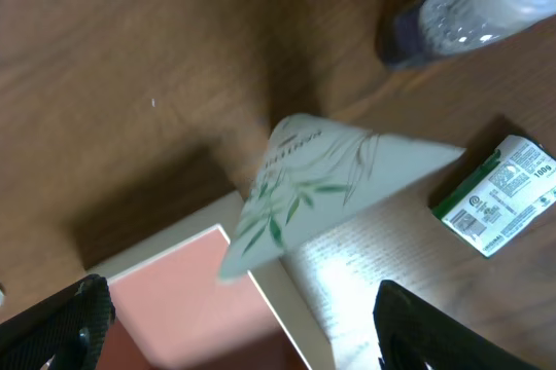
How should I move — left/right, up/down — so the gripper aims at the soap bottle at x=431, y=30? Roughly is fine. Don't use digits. Four inches right; three inches up.
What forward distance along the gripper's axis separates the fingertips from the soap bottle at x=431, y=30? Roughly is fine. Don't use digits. Five inches.
